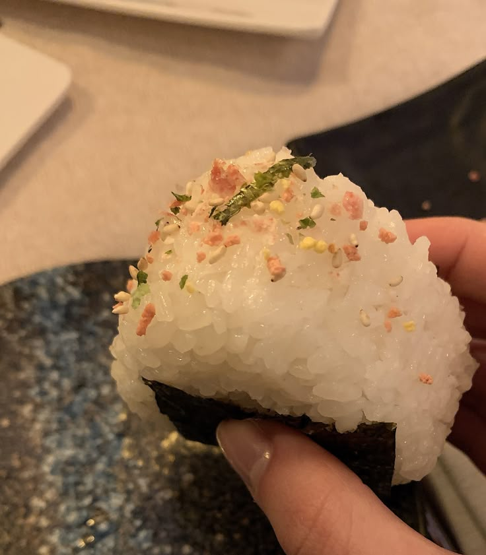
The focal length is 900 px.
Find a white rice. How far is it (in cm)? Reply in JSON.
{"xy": [302, 319], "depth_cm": 15.5}
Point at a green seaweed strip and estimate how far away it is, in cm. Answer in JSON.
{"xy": [345, 445], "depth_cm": 17.4}
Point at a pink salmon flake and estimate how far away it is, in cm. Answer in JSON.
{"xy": [225, 178], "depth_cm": 16.4}
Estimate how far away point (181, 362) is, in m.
0.164
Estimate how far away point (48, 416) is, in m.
0.224
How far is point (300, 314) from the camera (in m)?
0.154
